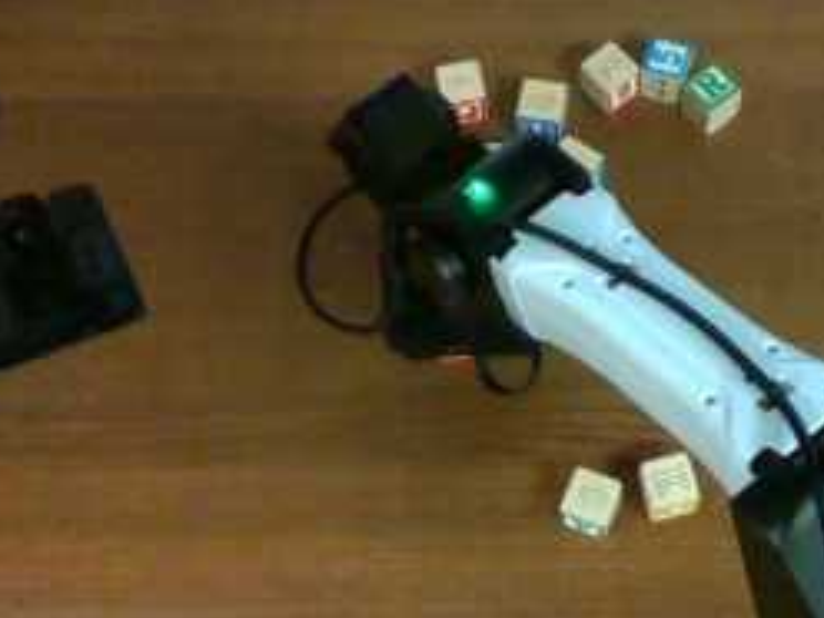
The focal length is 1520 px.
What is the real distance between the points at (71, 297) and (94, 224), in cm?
4.4
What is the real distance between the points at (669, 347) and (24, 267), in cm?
28.1
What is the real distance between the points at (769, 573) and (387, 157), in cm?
30.2
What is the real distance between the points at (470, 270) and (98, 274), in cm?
16.7
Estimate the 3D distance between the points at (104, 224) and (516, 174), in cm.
18.8
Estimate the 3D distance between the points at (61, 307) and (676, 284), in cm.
26.6
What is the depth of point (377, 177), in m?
0.776
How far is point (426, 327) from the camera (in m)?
0.866
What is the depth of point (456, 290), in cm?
70.5
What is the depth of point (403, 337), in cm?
86.3
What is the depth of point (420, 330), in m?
0.865
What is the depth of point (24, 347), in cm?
65.5
